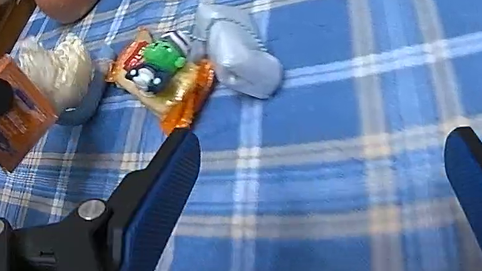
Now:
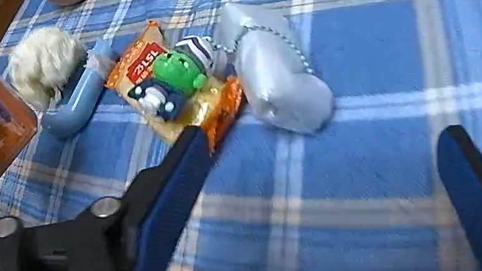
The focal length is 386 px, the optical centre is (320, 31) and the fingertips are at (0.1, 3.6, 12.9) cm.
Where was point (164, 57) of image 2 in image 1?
[152, 45]
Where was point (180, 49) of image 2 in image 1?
[164, 39]
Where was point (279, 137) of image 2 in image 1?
[243, 103]
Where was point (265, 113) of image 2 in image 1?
[227, 79]
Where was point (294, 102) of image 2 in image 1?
[249, 70]
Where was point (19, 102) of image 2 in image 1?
[41, 94]
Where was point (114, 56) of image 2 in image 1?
[113, 56]
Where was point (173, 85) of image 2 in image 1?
[159, 65]
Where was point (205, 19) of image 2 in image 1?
[186, 22]
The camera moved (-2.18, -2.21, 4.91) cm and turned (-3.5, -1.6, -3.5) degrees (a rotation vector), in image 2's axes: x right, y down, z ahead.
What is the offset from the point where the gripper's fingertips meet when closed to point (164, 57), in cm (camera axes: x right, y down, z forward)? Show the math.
Same point in image 1: (152, 45)
Lens distortion: noticeable, but triangulation still works here
Without the rotation = (152, 45) rotated by (3.5, 1.6, 3.5) degrees = (165, 12)
Disparity in y = 12 - 57 = -45 px
Pixels from centre = 12 - 31 = -19 px
Depth = (focal length * move down - pixels from centre * move ahead) / disparity = (386 * (-2.21) - (-19) * 4.91) / (-45) = (-853.06 - (-93.29)) / (-45) = -759.77 / (-45) = 16.9 cm
Right of the camera: about -7.3 cm
Down from the camera: about 1.2 cm
From the fingertips = (right, down, depth) - fingertips = (-7.3, 1.2, 16.9) - (0.1, 3.6, 12.9) = (-7.4, -2.4, 4.0) cm
Between the fingers? no
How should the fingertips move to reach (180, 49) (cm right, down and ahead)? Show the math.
Same point in image 1: (164, 39)
Lens distortion: small
Without the rotation = (164, 39) rotated by (3.5, 1.6, 3.5) degrees = (177, 6)
Disparity in y = 6 - 49 = -43 px
Pixels from centre = 6 - 31 = -25 px
Depth = (focal length * move down - pixels from centre * move ahead) / disparity = (386 * (-2.21) - (-25) * 4.91) / (-43) = (-853.06 - (-122.75)) / (-43) = -730.31 / (-43) = 17.0 cm
Right of the camera: about -6.5 cm
Down from the camera: about 0.8 cm
From the fingertips = (right, down, depth) - fingertips = (-6.5, 0.8, 17.0) - (0.1, 3.6, 12.9) = (-6.6, -2.8, 4.1) cm
Between the fingers? no
